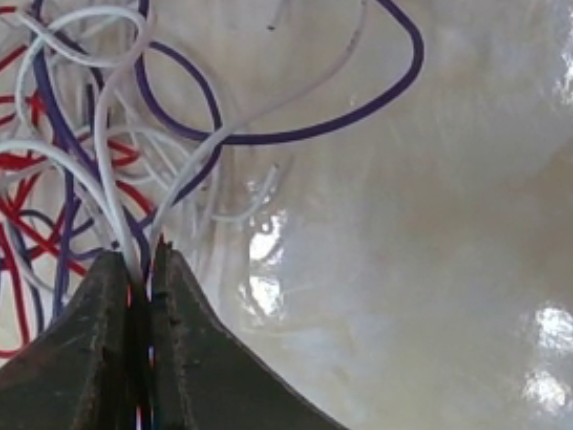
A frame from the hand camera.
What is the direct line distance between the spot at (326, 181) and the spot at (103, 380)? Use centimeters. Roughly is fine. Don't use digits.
Eleven centimetres.

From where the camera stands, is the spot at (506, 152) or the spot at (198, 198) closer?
The spot at (506, 152).

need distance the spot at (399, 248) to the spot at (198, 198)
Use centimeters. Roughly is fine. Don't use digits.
Five centimetres.

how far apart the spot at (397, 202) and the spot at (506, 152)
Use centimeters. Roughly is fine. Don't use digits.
Three centimetres.

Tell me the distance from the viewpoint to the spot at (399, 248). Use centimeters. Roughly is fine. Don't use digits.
Nineteen centimetres.

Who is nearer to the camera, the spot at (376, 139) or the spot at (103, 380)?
The spot at (103, 380).

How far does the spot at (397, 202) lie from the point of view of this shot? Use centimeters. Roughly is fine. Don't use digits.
Eighteen centimetres.

